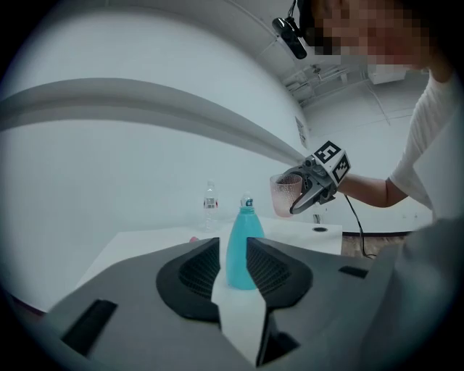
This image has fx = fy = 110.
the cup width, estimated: 6.3 cm
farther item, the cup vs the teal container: the cup
